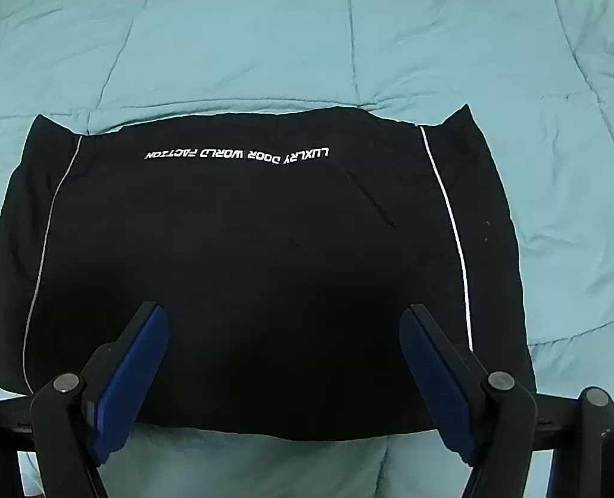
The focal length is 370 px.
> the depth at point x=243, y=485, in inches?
9.5
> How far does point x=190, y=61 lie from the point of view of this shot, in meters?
0.392
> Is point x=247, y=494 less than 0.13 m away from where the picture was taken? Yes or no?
no
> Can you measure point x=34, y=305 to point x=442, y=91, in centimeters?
46.9
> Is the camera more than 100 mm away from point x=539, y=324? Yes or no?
yes
